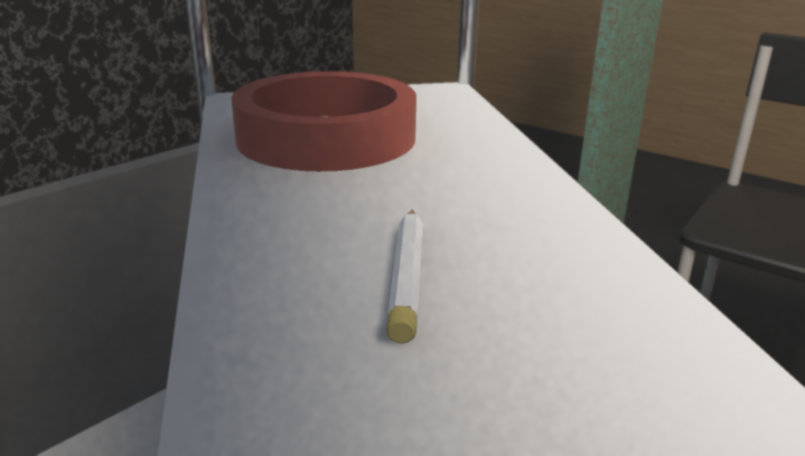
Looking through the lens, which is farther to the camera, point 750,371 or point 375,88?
point 375,88

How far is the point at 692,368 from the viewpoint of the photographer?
202 millimetres

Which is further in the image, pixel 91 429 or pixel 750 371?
pixel 91 429

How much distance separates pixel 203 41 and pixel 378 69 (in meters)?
3.850

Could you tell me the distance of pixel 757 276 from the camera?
231.9 cm

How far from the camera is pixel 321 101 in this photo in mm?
404

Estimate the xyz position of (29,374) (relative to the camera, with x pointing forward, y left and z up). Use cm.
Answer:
(63.2, 34.0, -13.4)

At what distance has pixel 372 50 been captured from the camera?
163.72 inches

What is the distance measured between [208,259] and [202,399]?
78 millimetres

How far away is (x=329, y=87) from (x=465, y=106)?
0.086 m

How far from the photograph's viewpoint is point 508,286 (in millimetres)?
241

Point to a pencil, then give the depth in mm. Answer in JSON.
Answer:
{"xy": [405, 280], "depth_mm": 226}

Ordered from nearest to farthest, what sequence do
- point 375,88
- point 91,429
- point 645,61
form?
point 375,88 < point 91,429 < point 645,61

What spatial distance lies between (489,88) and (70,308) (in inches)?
131.53

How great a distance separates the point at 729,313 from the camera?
6.963ft

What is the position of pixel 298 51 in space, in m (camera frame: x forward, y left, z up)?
(3.865, 0.579, 0.981)

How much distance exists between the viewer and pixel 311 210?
29.3 centimetres

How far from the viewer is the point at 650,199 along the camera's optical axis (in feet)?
9.405
